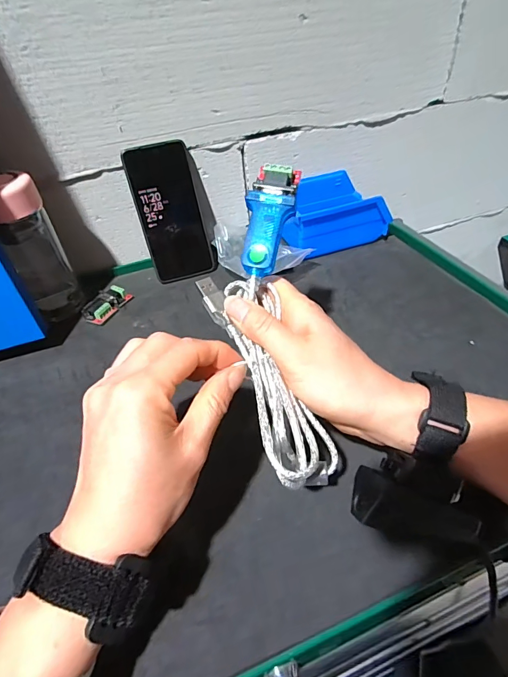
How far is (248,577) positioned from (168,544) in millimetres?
56

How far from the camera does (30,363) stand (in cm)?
42.9

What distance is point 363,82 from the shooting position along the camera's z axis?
0.510 meters

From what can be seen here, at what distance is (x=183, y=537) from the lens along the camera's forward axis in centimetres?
26.1

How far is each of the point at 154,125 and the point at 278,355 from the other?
361 mm

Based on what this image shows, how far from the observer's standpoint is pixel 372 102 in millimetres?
529

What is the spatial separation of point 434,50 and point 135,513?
64.6cm

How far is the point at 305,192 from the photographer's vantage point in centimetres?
58.2

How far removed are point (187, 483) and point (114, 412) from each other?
52 millimetres

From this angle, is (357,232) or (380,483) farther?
(357,232)

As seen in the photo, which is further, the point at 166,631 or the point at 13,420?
the point at 13,420

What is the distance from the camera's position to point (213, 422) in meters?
0.221

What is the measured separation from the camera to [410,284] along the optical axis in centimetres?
46.9

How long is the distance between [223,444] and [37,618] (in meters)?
0.151

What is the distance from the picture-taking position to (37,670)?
165 millimetres

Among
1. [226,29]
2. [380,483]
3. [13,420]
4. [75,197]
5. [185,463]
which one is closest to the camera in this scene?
[185,463]

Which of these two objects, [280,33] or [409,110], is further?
[409,110]

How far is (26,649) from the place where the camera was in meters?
0.168

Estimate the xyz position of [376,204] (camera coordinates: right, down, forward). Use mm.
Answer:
(158, -173, 504)

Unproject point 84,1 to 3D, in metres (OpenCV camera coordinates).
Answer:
(-0.161, -0.321, 0.377)

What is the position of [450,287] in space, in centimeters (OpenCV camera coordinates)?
(23.0, -5.9, 45.5)

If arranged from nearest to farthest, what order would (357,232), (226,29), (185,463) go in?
1. (185,463)
2. (226,29)
3. (357,232)

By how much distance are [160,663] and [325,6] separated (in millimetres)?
616
